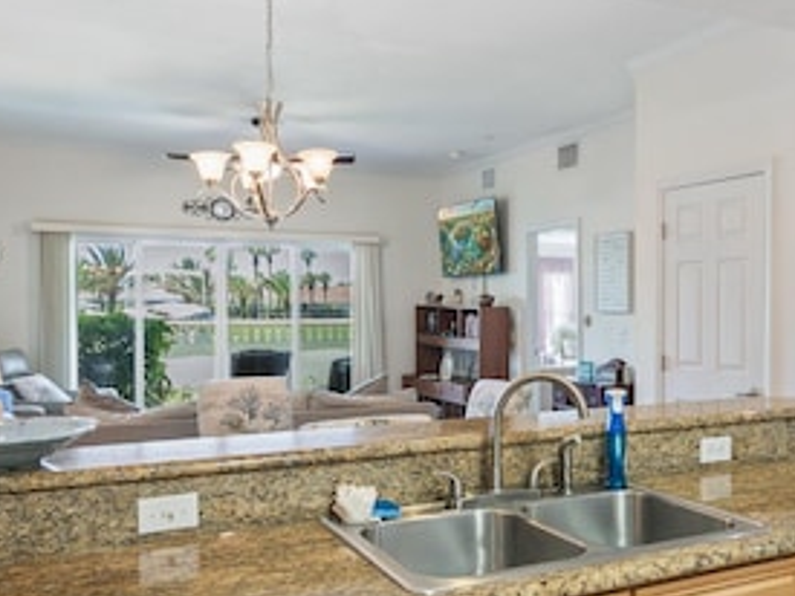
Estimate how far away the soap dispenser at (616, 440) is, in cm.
217.4
